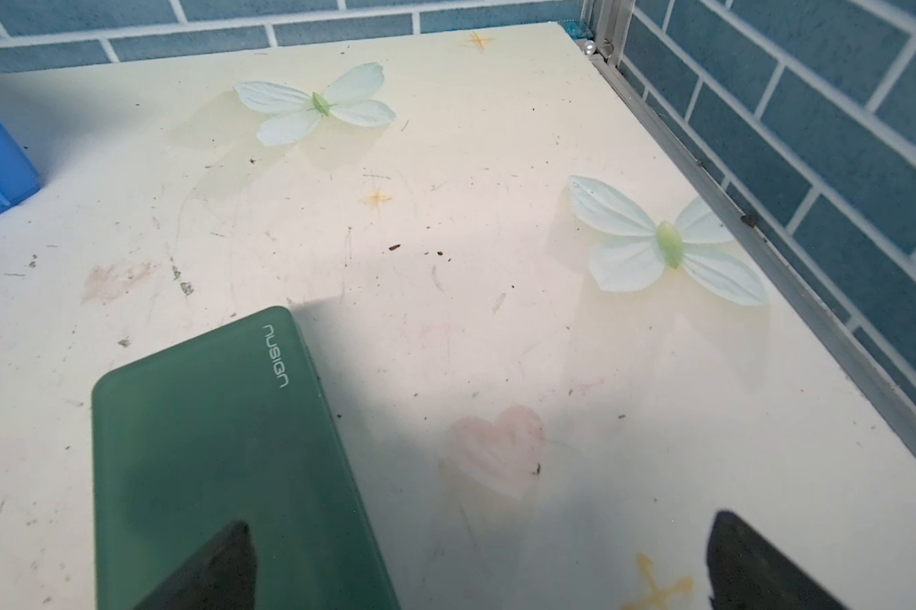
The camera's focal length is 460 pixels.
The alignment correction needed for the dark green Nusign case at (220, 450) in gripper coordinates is 85 millimeters to the left and 30 millimeters down.
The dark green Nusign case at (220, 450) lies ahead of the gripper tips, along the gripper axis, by 46 millimeters.
